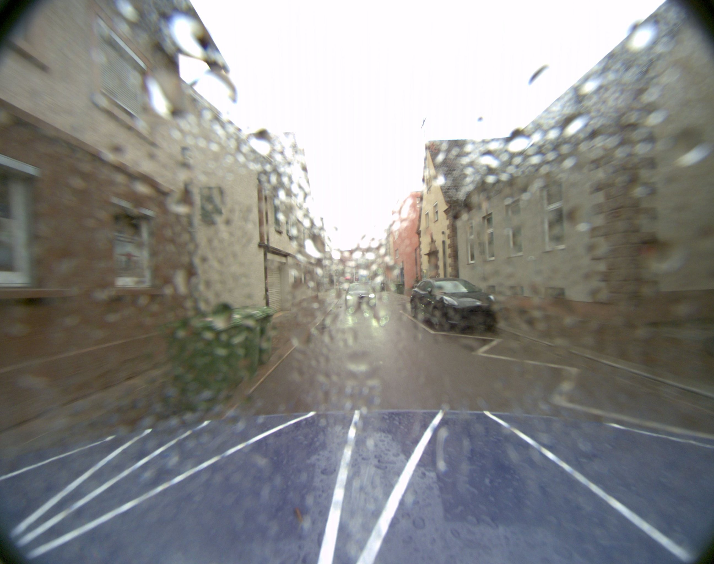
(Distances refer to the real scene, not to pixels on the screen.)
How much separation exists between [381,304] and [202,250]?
10.2 m

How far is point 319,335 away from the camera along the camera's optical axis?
803 cm

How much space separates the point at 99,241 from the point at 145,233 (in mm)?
975

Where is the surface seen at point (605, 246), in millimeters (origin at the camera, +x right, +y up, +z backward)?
(6596, 1015, -6701)

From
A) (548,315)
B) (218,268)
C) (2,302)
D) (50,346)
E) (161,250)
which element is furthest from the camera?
(218,268)

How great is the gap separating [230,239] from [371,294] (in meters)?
8.21

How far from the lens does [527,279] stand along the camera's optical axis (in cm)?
979

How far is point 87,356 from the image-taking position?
353 centimetres

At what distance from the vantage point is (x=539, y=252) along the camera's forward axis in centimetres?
906

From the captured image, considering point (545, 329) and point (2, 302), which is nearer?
point (2, 302)

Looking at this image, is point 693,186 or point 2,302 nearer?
point 2,302

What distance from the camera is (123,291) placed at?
427 cm

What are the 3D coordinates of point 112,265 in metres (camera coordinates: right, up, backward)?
(-4.04, 0.32, -4.12)

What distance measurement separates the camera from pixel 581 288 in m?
7.47

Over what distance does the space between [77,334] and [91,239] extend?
1.37m

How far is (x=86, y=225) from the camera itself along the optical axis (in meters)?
3.59

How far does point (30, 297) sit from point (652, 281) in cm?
1170

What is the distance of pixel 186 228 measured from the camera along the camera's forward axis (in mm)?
5273

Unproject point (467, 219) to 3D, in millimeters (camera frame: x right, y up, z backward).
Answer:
(6248, 3710, -14351)

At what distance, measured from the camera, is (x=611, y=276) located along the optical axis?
6549mm

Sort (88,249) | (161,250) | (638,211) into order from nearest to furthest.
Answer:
(88,249) < (161,250) < (638,211)

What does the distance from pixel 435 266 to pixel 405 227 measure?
10.4 meters
